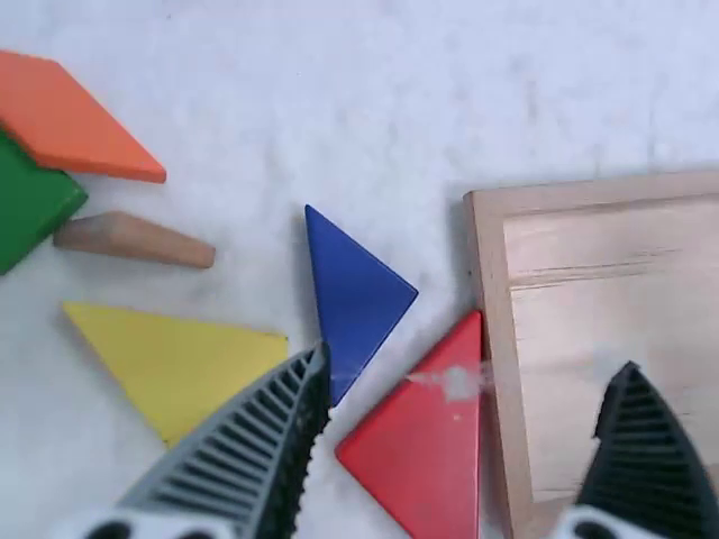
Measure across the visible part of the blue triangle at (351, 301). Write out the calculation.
Actual span ≈ 3.3 cm
Edge pixels: (317, 306), (416, 292)
Apparent span = √((416 − 317)² + (306 − 292)²) = 100 px
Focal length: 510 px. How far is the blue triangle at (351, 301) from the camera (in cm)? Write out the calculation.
Depth = focal length × actual span / apparent span = 510 × 3.3 / 100 = 16.8 cm
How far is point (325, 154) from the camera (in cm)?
17.2
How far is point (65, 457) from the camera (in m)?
0.154
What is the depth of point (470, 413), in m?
0.166
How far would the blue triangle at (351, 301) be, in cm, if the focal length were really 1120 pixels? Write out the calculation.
Depth = focal length × actual span / apparent span = 1120 × 3.3 / 100 = 37.0 cm
